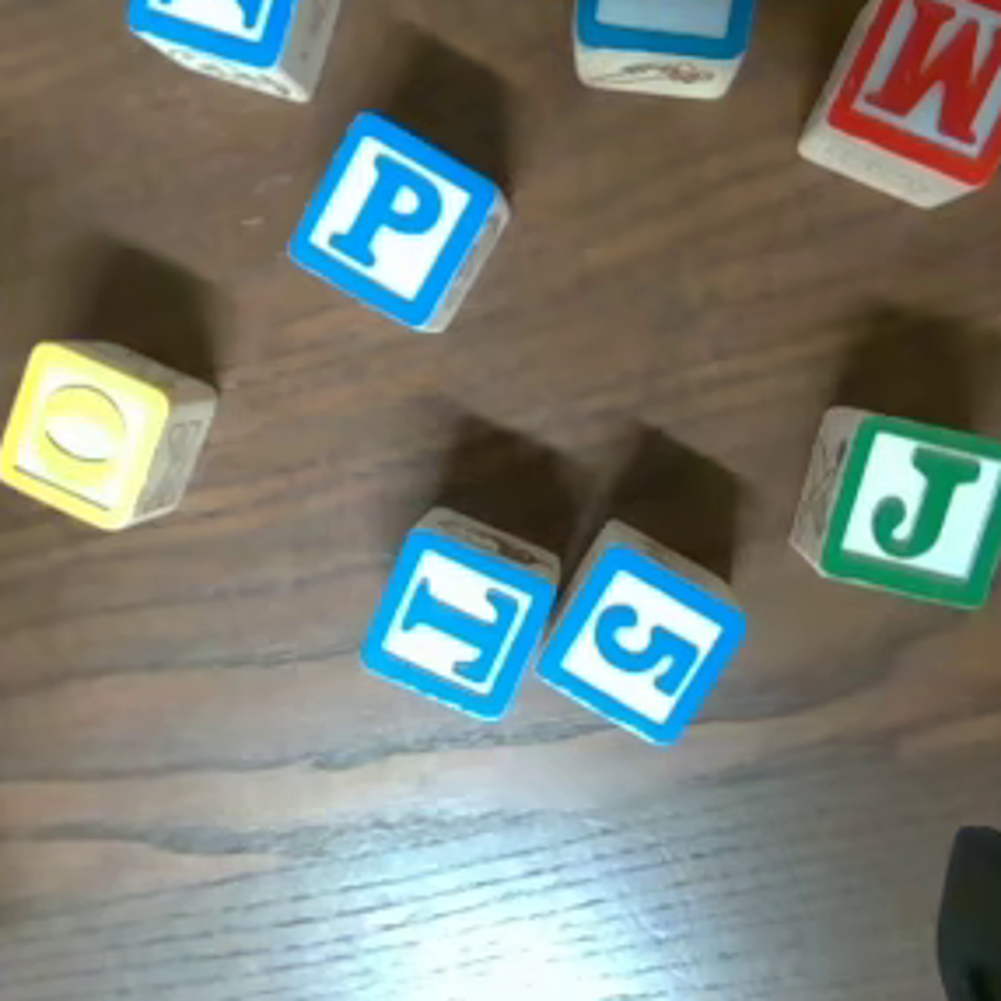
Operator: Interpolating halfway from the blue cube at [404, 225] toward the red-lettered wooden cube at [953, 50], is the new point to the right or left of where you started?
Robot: Right
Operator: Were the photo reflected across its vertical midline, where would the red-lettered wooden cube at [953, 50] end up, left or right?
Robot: Left
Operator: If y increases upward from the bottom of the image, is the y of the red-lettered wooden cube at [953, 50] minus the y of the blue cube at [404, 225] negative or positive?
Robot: Positive
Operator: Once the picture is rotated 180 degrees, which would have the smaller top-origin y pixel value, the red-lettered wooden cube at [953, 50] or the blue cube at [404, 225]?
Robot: The blue cube
